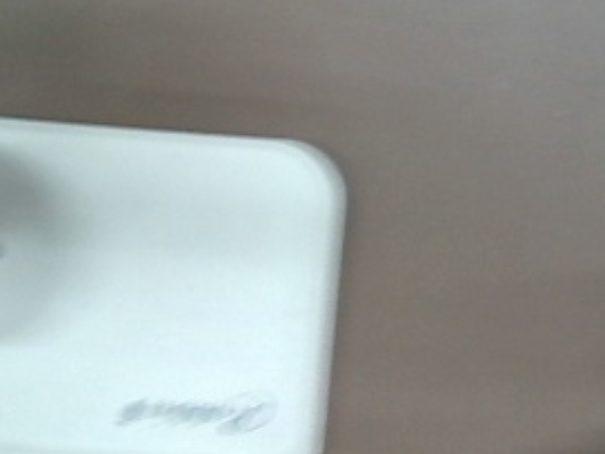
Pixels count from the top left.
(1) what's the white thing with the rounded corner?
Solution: Can't tell for sure, but it looks like a smooth white panel, lid or tray with blurry grey script near one edge.
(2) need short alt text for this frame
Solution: Blurry close-up of a white, rounded-corner object with grey script lettering on a brownish surface.
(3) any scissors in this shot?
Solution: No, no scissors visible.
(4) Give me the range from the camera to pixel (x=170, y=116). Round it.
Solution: 47 centimetres
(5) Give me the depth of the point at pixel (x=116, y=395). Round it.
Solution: 52 centimetres
